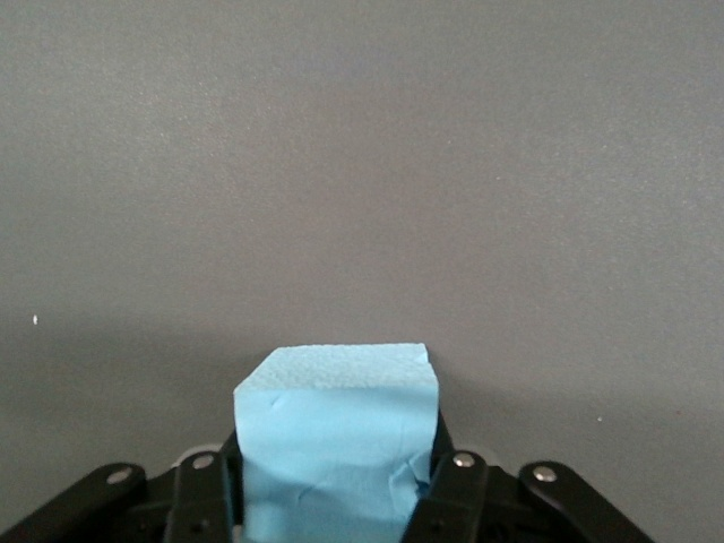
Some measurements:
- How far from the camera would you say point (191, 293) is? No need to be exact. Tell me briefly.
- 176 mm, roughly.
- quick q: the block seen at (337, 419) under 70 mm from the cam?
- no
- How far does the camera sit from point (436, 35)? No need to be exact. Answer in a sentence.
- It's 172 mm away.
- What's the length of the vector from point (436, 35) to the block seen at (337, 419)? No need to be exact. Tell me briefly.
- About 149 mm.
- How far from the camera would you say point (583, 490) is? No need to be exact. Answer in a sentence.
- The camera is 101 mm from point (583, 490).
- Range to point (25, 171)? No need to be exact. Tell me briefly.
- Looks like 176 mm.
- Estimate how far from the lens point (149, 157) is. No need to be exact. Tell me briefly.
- Looks like 175 mm.
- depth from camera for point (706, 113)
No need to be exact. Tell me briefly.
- 171 mm from the camera.
